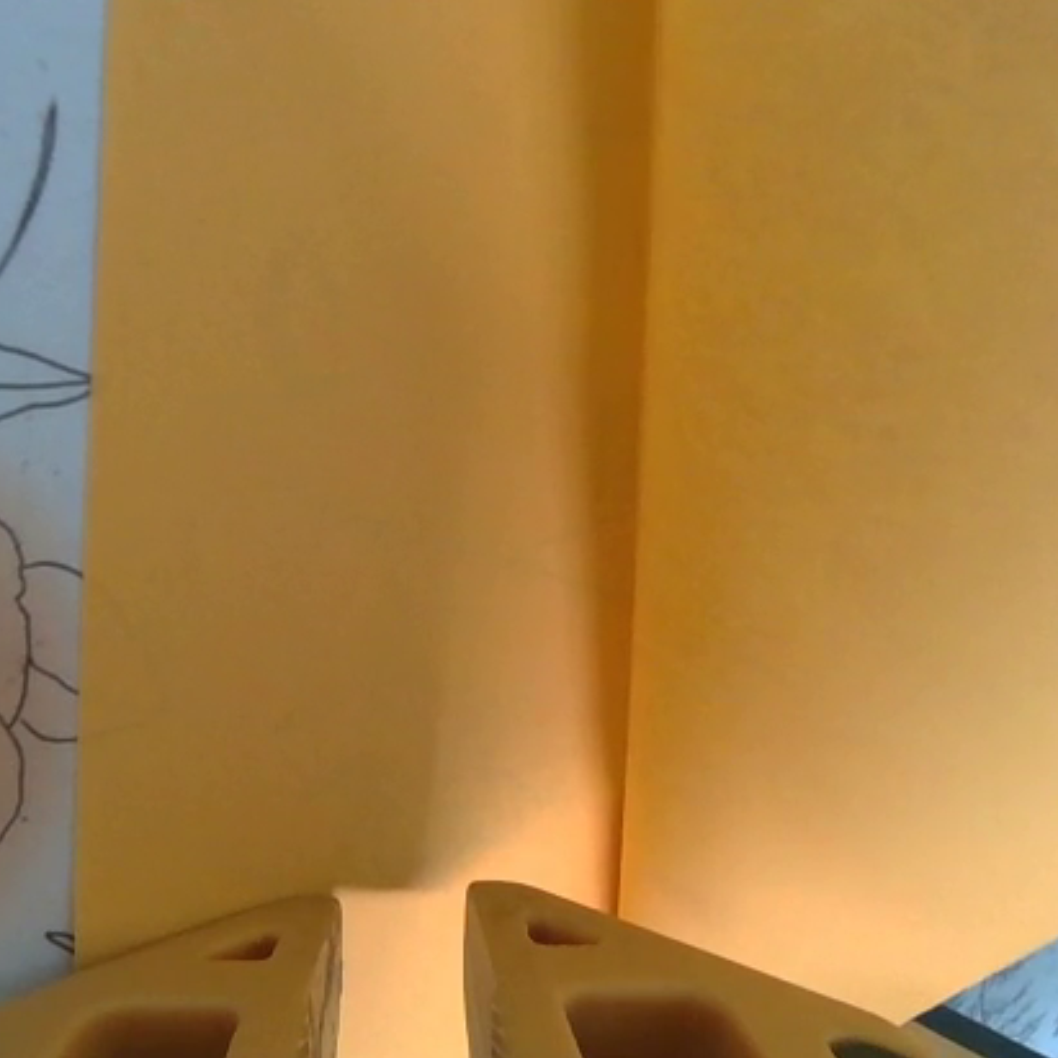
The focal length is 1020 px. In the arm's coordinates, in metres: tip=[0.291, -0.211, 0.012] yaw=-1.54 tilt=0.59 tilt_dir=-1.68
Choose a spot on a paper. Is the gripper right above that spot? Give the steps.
Paper: pixel (371, 320)
Where the gripper would land: (379, 910)
Gap right in the picture ≈ 0.001 m
Gap up in the picture ≈ 0.057 m
Picture right, in the arm's axes = (cos(yaw), sin(yaw)) = (cos(-1.54), sin(-1.54)) = (0.031, -1.000)
Picture up, in the arm's axes = (-sin(yaw), cos(yaw)) = (1.000, 0.031)
Move = gap right × picture right + gap up × picture up = 0.001 × (0.031, -1.000) + 0.057 × (1.000, 0.031) = (0.057, 0.001) m
Target = tip + move = (0.291, -0.211) + (0.057, 0.001) = (0.348, -0.210) m
Length of the move = √(0.057² + 0.001²) = 0.057 m
Lined up (within 0.02 m)? 0.057 ≥ 0.02, so no
